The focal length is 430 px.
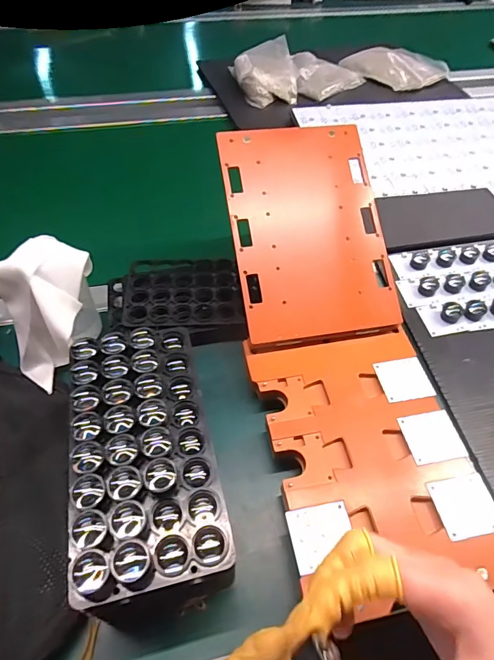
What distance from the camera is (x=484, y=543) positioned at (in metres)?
0.329

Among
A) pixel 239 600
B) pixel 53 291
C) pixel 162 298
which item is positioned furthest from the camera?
pixel 162 298

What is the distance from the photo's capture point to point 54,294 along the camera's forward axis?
387 mm

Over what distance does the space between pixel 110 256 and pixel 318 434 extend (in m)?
0.727

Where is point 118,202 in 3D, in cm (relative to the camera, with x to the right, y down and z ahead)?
(-26.8, -26.4, 89.4)

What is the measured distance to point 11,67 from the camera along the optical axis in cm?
119.4

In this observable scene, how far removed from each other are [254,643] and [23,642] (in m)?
0.184

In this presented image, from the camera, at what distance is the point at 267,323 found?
1.392 ft

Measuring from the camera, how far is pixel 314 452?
36.9 cm

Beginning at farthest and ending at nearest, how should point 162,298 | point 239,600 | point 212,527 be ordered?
1. point 162,298
2. point 239,600
3. point 212,527

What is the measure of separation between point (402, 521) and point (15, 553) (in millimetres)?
306

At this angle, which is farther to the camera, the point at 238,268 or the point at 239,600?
the point at 238,268

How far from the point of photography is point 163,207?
0.909 meters

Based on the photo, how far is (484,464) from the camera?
396mm

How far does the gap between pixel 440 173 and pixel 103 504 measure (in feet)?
2.132

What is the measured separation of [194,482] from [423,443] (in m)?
0.203

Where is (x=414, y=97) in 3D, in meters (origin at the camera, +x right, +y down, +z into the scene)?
(0.331, -0.461, 0.853)

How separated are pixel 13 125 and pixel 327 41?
0.931 meters

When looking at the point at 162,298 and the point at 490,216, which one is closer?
the point at 162,298

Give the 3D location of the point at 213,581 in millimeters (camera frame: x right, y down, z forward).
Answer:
(-26, 194, 333)

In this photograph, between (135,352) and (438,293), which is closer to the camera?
(135,352)

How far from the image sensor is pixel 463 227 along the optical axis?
2.062 feet

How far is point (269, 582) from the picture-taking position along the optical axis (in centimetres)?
33.8
